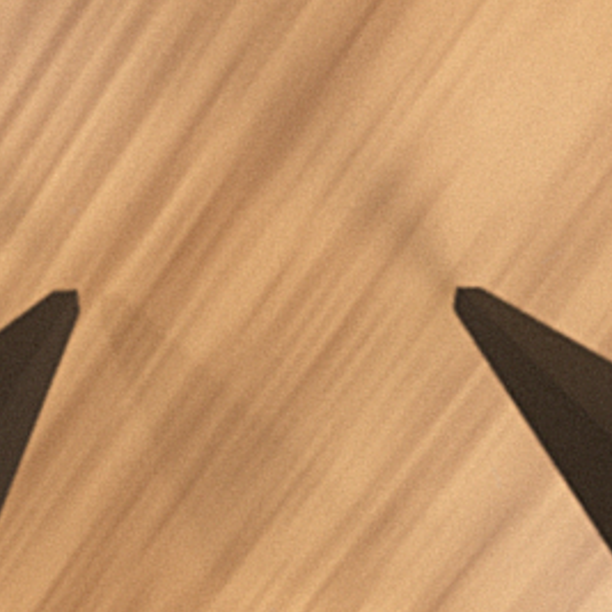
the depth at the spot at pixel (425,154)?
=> 12.3 cm
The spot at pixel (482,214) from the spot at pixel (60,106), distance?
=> 10.0 cm
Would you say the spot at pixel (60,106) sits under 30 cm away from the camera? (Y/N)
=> Y
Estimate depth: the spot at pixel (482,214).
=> 12.7 cm
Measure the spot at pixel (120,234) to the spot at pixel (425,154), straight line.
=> 7.3 cm
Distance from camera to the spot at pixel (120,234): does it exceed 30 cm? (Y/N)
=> N
